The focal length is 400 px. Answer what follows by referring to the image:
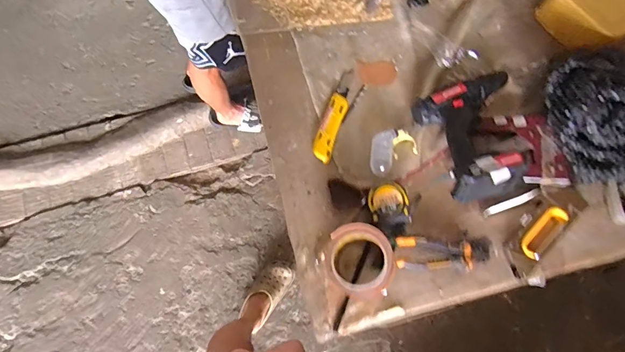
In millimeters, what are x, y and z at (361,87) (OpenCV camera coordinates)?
(92, -166, 748)

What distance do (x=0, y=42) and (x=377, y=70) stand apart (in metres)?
1.813

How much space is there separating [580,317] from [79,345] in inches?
65.07

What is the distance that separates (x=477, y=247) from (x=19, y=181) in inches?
63.22

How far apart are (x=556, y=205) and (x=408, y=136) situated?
0.863 feet

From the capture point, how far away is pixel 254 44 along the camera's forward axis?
78.7 cm

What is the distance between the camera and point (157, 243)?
1408 millimetres

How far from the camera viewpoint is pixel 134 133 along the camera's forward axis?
5.082ft

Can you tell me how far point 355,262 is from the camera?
64.2 cm

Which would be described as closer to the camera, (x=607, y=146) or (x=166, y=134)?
(x=607, y=146)

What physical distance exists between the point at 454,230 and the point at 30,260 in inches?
56.63

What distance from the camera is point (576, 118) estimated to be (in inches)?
24.56

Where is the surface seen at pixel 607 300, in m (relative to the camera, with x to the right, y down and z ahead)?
(0.962, 0.404, 1.299)

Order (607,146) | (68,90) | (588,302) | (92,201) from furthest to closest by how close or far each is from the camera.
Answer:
(68,90), (92,201), (588,302), (607,146)

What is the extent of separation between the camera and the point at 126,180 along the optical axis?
4.933ft

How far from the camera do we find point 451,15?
31.14 inches

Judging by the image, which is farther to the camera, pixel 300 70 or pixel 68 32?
pixel 68 32

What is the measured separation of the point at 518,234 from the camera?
2.110 feet

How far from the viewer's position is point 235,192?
1.496 metres

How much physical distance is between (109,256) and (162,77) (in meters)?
0.761

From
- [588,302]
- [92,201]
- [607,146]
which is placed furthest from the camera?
[92,201]

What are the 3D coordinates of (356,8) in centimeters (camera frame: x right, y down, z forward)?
(8.8, -33.5, 79.5)

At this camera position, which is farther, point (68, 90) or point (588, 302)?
point (68, 90)
